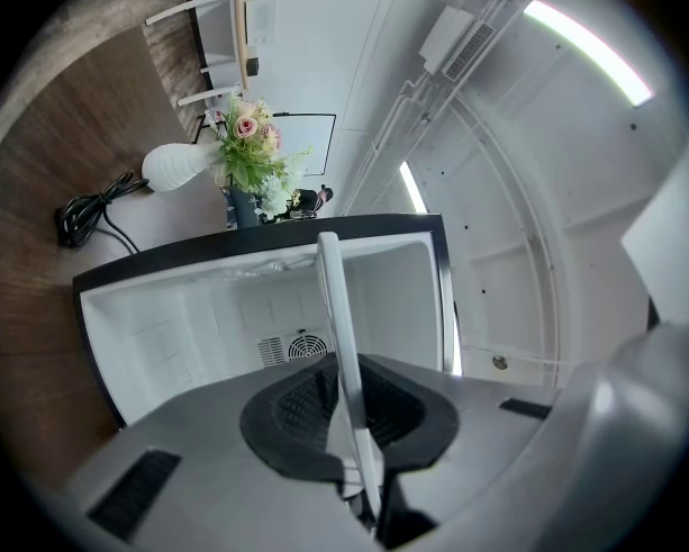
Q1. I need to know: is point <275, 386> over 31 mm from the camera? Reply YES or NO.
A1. YES

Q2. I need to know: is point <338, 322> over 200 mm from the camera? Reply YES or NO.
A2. NO

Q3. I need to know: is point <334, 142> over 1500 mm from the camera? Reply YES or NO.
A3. YES

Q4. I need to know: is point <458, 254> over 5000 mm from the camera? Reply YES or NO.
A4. NO

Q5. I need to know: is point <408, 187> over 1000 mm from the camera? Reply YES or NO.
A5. YES

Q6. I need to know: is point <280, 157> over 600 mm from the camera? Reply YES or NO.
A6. NO

